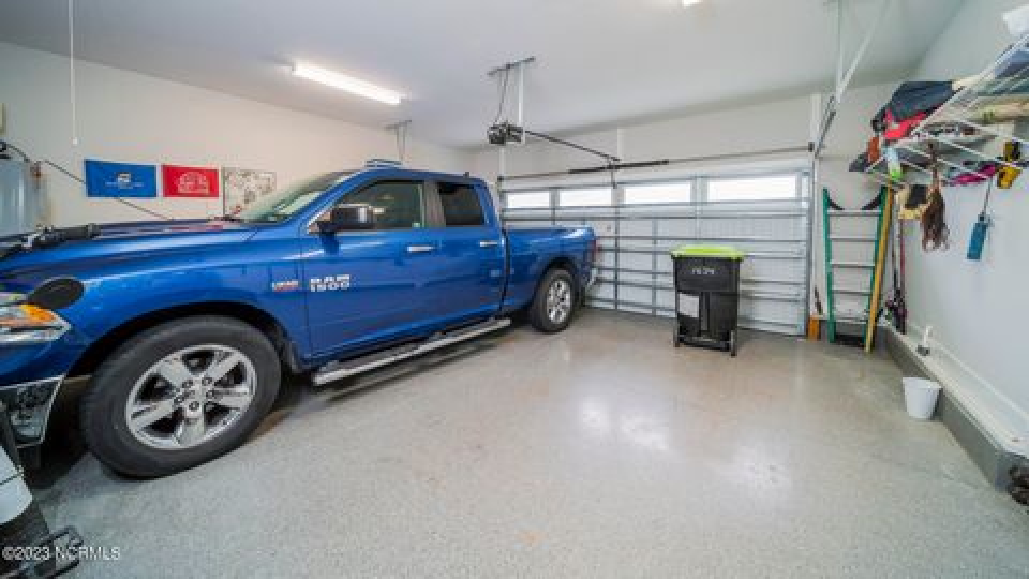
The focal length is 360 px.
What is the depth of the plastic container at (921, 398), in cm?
249.0
